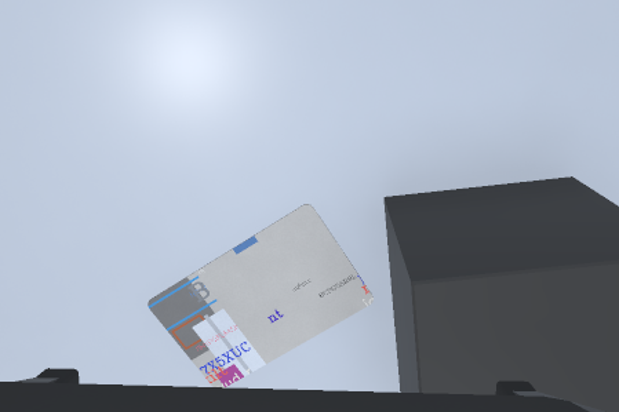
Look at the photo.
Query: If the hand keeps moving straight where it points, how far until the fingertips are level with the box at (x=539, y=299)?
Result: Around 19 mm
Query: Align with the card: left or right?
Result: Left
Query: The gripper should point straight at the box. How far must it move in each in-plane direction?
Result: Right by 70 mm and up by 19 mm
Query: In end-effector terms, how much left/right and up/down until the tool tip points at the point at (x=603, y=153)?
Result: Right by 122 mm and up by 57 mm
